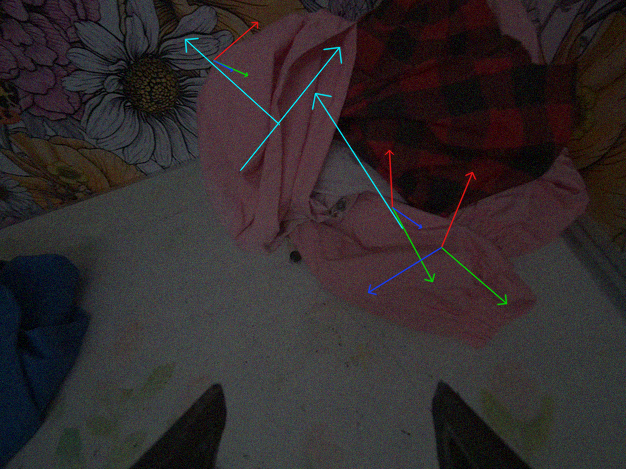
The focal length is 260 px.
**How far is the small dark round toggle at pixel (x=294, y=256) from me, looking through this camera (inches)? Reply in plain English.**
The distance from the camera to the small dark round toggle at pixel (x=294, y=256) is 14.0 in.

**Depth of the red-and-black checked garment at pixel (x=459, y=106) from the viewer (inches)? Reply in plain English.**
The red-and-black checked garment at pixel (x=459, y=106) sits 10.5 in from the camera.

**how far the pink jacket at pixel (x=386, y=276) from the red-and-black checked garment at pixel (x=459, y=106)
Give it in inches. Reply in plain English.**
As the crow flies, the pink jacket at pixel (x=386, y=276) to the red-and-black checked garment at pixel (x=459, y=106) is 7.1 in.

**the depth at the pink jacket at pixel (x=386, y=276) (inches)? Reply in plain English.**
The z-distance from the camera to the pink jacket at pixel (x=386, y=276) is 10.1 in.

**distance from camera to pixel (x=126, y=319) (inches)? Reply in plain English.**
Pixel (x=126, y=319) is at a depth of 15.7 in.

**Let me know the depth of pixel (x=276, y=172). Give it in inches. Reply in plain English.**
Pixel (x=276, y=172) lies at roughly 12.9 in from the camera.

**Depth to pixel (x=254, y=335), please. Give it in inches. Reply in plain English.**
From the lens, pixel (x=254, y=335) is about 12.9 in away.

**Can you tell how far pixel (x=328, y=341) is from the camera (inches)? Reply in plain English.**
The distance between the camera and pixel (x=328, y=341) comes out to 11.7 in.

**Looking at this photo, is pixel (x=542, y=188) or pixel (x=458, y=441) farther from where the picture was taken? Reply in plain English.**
Comparing pixel (x=458, y=441) and pixel (x=542, y=188), the more distant object is pixel (x=542, y=188).

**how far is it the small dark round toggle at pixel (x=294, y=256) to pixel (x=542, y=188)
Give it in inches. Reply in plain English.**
As the crow flies, the small dark round toggle at pixel (x=294, y=256) to pixel (x=542, y=188) is 12.8 in.

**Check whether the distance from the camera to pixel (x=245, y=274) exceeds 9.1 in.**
yes

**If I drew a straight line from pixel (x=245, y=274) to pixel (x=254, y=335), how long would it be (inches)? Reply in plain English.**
In the real scene, pixel (x=245, y=274) and pixel (x=254, y=335) are separated by 3.4 in, point to point.

